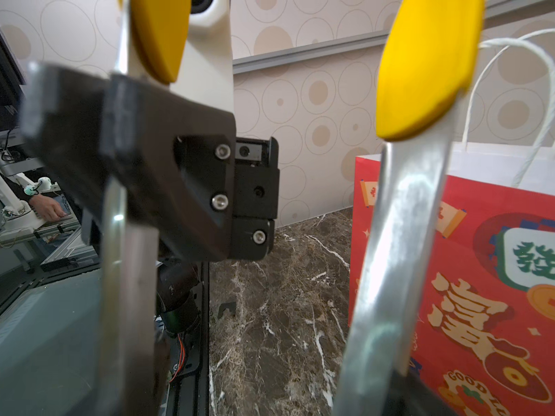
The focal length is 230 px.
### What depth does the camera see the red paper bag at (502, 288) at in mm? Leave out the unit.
207

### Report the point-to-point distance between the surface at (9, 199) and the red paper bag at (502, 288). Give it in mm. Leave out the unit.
1491

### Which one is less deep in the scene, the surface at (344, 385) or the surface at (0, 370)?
surface at (344, 385)

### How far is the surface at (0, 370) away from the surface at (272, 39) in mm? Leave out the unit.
875

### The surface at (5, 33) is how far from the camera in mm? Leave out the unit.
432

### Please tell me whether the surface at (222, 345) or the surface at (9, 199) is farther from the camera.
surface at (9, 199)

